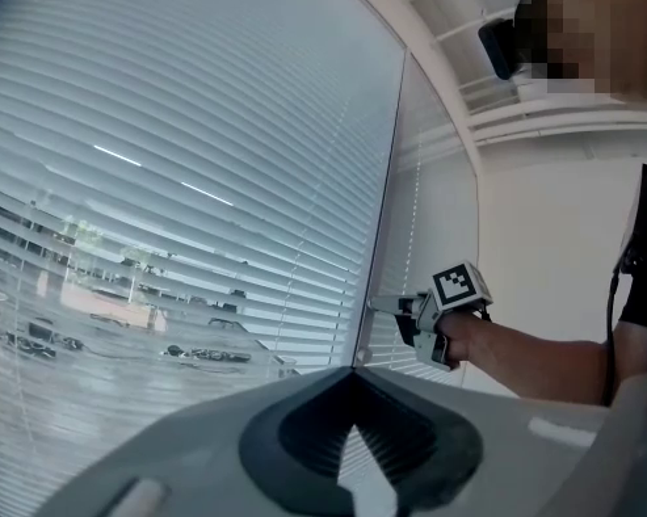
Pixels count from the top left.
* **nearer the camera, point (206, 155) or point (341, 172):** Point (206, 155).
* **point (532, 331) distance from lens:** 28.2 inches.
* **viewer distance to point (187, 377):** 8.8 inches.
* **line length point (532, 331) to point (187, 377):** 58.0 inches.
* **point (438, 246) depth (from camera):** 27.8 inches.
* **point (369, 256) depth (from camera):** 18.0 inches.
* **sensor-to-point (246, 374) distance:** 10.8 inches.
